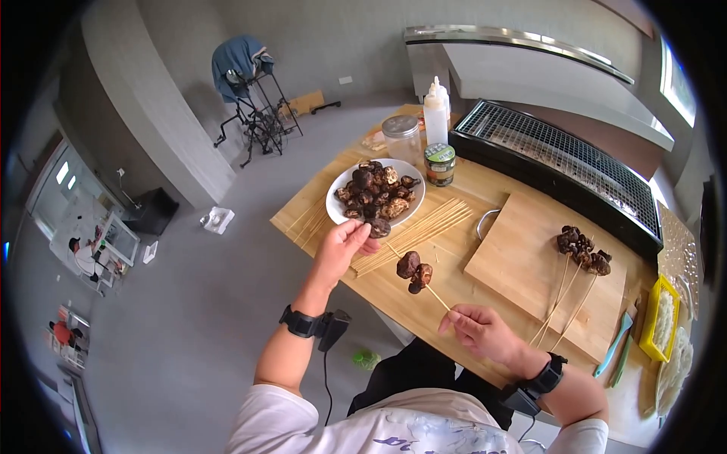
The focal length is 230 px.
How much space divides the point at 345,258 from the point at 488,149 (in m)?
0.38

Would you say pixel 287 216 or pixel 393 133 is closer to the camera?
pixel 393 133

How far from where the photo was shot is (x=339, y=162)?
1.961 feet

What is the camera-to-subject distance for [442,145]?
0.43 meters

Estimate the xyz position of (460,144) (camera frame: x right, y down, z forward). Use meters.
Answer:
(0.221, -0.200, 0.472)

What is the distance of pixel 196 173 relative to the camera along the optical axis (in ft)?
5.49

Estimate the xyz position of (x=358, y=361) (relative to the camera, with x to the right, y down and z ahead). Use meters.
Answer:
(-0.020, 0.480, 0.770)

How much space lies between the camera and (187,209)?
6.302 ft

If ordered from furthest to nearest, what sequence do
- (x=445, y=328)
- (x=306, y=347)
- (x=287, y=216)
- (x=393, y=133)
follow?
1. (x=287, y=216)
2. (x=393, y=133)
3. (x=306, y=347)
4. (x=445, y=328)

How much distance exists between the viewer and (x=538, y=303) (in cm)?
26.8

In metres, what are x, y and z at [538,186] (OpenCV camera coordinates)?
(0.366, -0.097, 0.381)

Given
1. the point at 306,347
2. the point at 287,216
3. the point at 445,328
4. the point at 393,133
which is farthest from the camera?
the point at 287,216

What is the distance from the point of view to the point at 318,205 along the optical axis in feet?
1.72

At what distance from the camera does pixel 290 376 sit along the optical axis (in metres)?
0.28

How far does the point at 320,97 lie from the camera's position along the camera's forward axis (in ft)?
8.22

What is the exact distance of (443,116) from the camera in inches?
16.54

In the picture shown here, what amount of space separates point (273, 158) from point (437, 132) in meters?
2.10

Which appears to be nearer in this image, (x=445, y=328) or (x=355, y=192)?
(x=445, y=328)

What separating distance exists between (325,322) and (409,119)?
44.1cm

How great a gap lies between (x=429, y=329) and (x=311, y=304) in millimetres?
173

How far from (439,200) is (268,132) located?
2467mm

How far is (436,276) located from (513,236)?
154 millimetres

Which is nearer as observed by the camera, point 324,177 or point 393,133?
point 393,133
